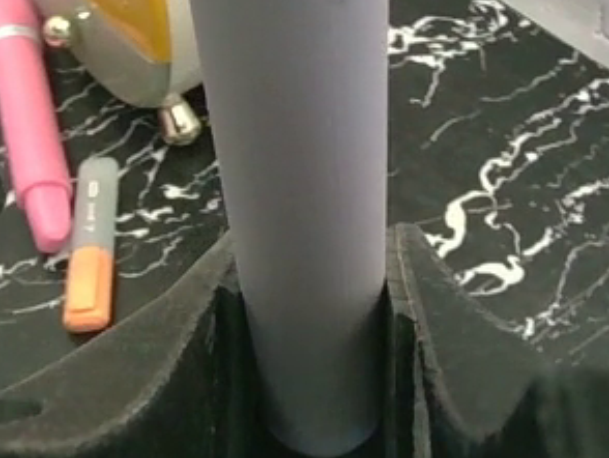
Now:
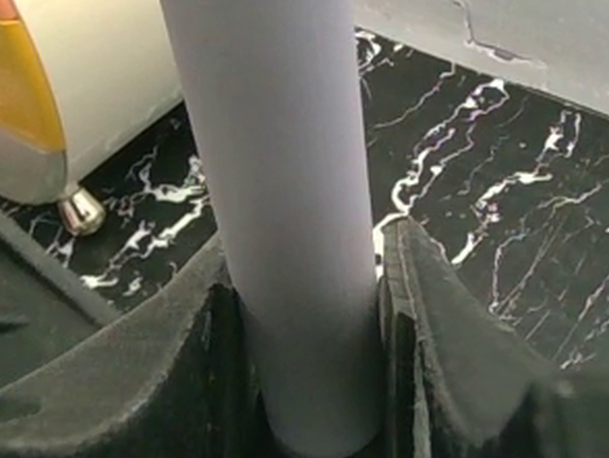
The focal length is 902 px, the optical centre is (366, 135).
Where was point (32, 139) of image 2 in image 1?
[143, 46]
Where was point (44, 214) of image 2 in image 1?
[145, 117]
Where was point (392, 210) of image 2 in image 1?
[476, 187]
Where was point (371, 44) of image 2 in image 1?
[498, 14]
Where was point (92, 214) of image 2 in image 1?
[188, 127]
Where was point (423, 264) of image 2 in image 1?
on the gripper
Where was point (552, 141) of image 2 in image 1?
out of view
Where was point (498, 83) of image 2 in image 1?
out of view
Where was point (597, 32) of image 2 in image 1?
out of view
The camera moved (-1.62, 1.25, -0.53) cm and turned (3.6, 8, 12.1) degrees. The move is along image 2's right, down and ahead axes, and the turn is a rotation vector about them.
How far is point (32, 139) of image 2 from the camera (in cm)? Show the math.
In image 1: (143, 46)
Lens distortion: small
Corrected for the turn = (143, 46) rotated by (-3.6, -8, -12.1) degrees = (-3, 164)
Disparity in x = -3 - 32 = -35 px
Pixels from centre = -3 - 366 = -369 px
Depth = (focal length * move right - pixels from centre * move ahead) / disparity = (902 * (-1.62) - (-369) * (-0.53)) / (-35) = (-1461.24 - 195.57) / (-35) = -1656.81 / (-35) = 47.3 cm
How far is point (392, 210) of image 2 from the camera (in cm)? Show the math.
In image 1: (476, 187)
Lens distortion: small
Corrected for the turn = (476, 187) rotated by (-3.6, -8, -12.1) degrees = (365, 232)
Disparity in x = 365 - 392 = -27 px
Pixels from centre = 365 - 366 = -1 px
Depth = (focal length * move right - pixels from centre * move ahead) / disparity = (902 * (-1.62) - (-1) * (-0.53)) / (-27) = (-1461.24 - 0.53) / (-27) = -1461.77 / (-27) = 54.1 cm
